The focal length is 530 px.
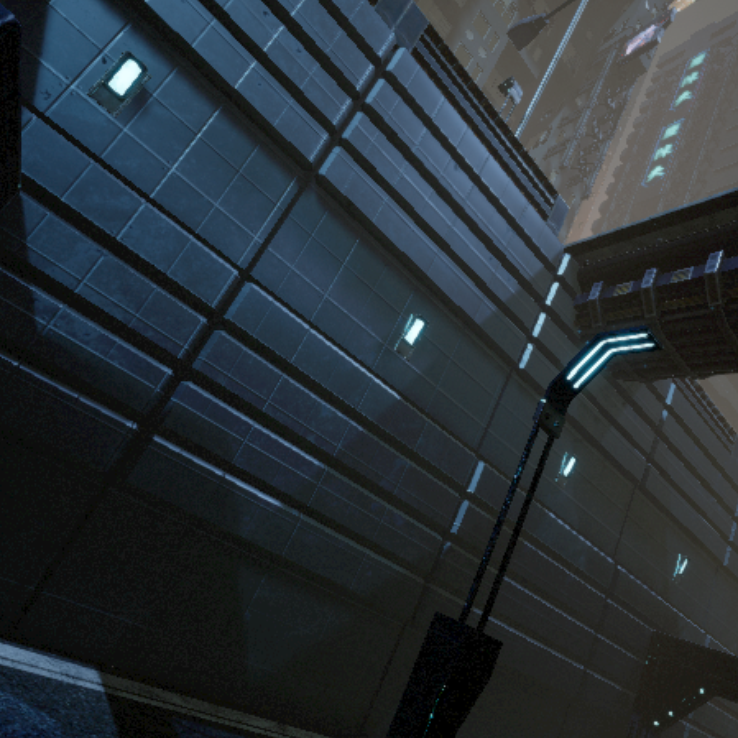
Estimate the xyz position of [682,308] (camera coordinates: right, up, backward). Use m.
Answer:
(6.75, 1.27, -11.05)

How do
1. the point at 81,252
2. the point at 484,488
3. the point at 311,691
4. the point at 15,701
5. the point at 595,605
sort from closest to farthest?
the point at 15,701 → the point at 81,252 → the point at 311,691 → the point at 484,488 → the point at 595,605

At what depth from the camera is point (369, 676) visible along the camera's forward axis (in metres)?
9.32

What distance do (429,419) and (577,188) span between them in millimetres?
33186

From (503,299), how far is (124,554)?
889cm

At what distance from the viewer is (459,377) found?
11218 millimetres

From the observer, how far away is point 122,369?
758 cm

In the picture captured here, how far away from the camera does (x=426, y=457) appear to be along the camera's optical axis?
1026 cm

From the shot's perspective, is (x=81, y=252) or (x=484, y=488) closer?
(x=81, y=252)

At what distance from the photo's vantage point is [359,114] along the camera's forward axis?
1025cm

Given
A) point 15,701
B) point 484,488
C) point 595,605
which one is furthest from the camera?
point 595,605

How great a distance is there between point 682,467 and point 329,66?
14572mm

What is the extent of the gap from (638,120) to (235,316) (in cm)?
7667

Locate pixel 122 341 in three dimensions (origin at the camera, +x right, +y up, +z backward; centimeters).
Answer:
(-343, 35, -768)

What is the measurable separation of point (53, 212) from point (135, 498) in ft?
13.1

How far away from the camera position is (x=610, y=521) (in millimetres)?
13725

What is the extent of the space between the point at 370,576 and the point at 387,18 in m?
10.9

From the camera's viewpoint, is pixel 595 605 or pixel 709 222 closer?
pixel 709 222

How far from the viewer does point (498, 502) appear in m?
11.2

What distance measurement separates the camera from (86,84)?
7989 mm

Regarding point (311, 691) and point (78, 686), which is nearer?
point (78, 686)

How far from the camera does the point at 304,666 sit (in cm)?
870

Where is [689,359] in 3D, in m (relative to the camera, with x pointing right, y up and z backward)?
(7.46, 0.20, -11.84)
